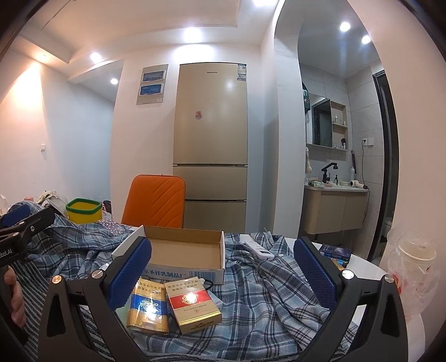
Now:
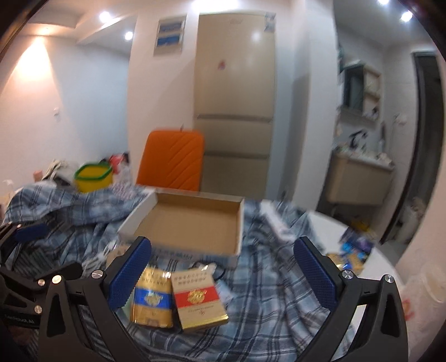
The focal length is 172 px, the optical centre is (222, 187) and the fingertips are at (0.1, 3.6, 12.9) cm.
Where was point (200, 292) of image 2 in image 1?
[194, 295]
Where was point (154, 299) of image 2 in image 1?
[150, 305]
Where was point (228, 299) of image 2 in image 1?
[219, 304]
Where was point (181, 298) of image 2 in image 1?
[175, 300]
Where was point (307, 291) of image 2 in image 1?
[292, 292]
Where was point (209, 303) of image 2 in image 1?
[202, 303]
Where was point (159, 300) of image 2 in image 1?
[154, 306]
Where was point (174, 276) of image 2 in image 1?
[168, 285]
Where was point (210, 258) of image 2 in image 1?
[199, 274]
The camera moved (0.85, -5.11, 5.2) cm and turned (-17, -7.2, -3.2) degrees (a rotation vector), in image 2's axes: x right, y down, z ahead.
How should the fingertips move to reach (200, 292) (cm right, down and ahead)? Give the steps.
In image 1: (194, 295)
Lens distortion: large, but it mostly cancels out here
Corrected for the turn = (194, 295) rotated by (17, 7.2, 3.2) degrees = (214, 232)
Shift in y = 232 - 292 = -60 px
Pixels from centre = 232 - 187 = 45 px
Depth = (focal length * move down - pixels from centre * move ahead) / shift = (172 * (-5.11) - 45 * 5.2) / (-60) = (-878.92 - 234) / (-60) = -1112.92 / (-60) = 18.5 cm
Right of the camera ≈ -2.8 cm
Down from the camera ≈ 13.2 cm
Offset = (right, down, depth) - fingertips = (-2.8, 13.2, 18.5) - (0.1, 3.6, 12.9) = (-2.9, 9.6, 5.6) cm
Between the fingers? no
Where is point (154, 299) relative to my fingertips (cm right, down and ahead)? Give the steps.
In image 1: (150, 305)
Lens distortion: large, but it mostly cancels out here
Corrected for the turn = (150, 305) rotated by (17, 7.2, 3.2) degrees = (178, 235)
Shift in y = 235 - 299 = -64 px
Pixels from centre = 235 - 187 = 48 px
Depth = (focal length * move down - pixels from centre * move ahead) / shift = (172 * (-5.11) - 48 * 5.2) / (-64) = (-878.92 - 249.6) / (-64) = -1128.52 / (-64) = 17.6 cm
Right of the camera ≈ -8.8 cm
Down from the camera ≈ 14.5 cm
Offset = (right, down, depth) - fingertips = (-8.8, 14.5, 17.6) - (0.1, 3.6, 12.9) = (-8.9, 10.9, 4.7) cm
Between the fingers? no
